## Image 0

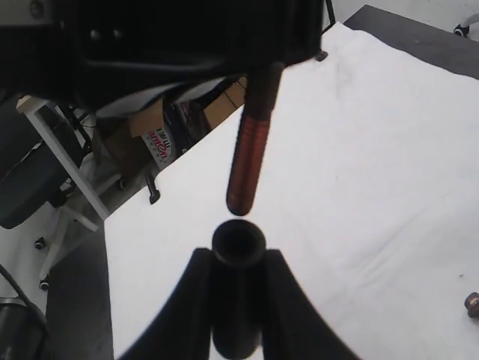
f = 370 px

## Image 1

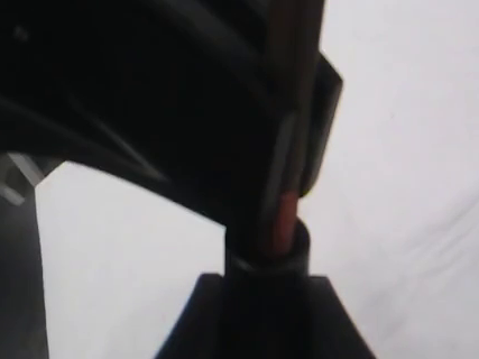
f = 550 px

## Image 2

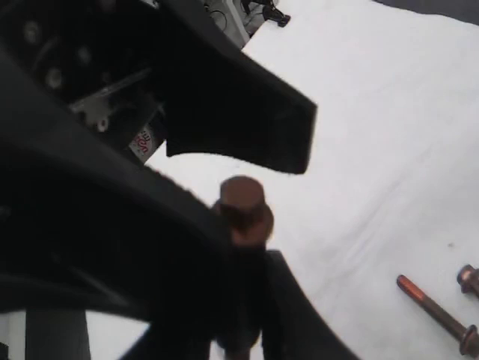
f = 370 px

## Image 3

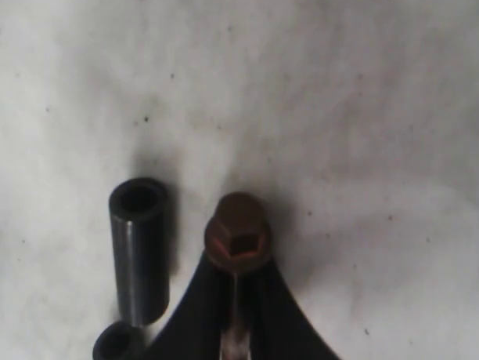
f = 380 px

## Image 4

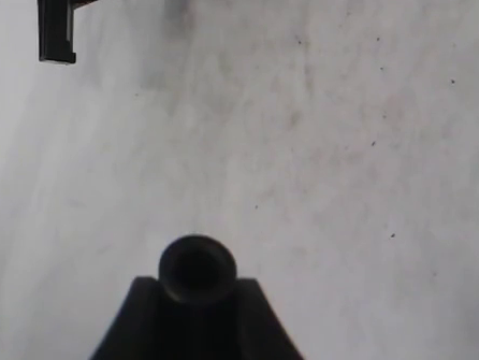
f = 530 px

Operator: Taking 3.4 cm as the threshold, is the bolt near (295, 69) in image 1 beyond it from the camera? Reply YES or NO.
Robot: YES
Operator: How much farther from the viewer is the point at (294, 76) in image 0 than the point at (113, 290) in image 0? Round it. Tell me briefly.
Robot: About 9 cm further away.
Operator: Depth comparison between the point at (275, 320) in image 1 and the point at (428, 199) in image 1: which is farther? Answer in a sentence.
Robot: The point at (428, 199) in image 1, it's more distant.
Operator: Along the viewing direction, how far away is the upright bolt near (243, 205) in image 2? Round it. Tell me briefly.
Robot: Maybe 9 cm.
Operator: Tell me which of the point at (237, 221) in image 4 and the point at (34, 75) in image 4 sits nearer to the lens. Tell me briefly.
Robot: The point at (237, 221) in image 4, I think.
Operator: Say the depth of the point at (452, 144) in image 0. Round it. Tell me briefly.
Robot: 36 cm or so.
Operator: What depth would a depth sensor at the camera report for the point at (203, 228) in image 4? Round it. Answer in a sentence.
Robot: It's about 32 cm away.
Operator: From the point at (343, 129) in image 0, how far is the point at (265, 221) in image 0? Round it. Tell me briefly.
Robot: Looks like 14 cm.
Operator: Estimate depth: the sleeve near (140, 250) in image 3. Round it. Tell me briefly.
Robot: Roughly 9 cm from the viewpoint.
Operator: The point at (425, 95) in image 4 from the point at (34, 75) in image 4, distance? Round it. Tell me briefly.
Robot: ~30 cm
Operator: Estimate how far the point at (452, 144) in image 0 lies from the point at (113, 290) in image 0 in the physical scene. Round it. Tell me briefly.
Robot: Best guess: 43 cm.
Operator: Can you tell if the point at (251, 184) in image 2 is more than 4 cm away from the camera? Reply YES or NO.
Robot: YES
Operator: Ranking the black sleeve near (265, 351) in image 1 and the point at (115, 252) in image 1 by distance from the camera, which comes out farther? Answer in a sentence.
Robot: I'd go with the point at (115, 252) in image 1.
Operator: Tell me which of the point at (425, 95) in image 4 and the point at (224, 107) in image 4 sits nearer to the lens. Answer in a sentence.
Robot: The point at (425, 95) in image 4 is the nearer one.
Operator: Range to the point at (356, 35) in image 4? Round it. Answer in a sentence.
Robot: It's about 28 cm away.
